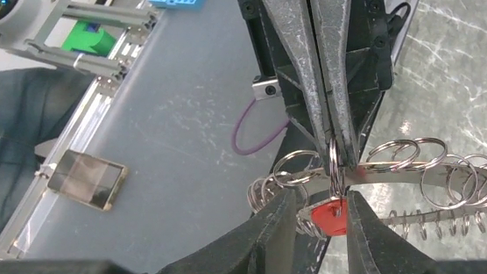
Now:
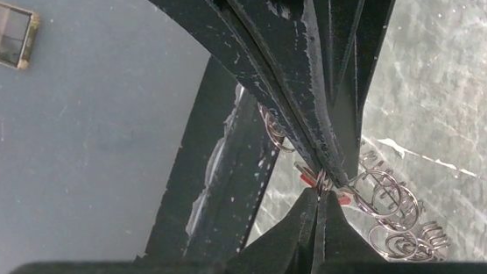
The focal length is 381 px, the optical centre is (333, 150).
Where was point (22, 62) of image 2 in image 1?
[107, 205]
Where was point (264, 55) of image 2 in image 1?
moved
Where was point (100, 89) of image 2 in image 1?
[164, 227]
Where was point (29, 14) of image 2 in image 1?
[121, 167]
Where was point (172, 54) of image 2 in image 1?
[227, 199]
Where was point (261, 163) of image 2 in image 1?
out of view
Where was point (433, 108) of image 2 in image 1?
[453, 245]
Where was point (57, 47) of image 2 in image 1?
[136, 193]
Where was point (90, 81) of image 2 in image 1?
[157, 220]
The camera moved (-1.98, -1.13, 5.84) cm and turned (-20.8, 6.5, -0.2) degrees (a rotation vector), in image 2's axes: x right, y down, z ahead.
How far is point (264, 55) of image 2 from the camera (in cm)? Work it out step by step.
Match in image 1: it moved, so can't triangulate
Depth by eye ≈ 10.1 cm
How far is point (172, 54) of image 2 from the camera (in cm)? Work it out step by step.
Match in image 1: (227, 199)
Lens distortion: small
Corrected for the turn = (227, 199) rotated by (20.8, -6.5, 0.2) degrees = (176, 57)
Parallax in x = 176 − 172 = 4 px, too small to triangulate
Depth by eye ≈ 46.6 cm
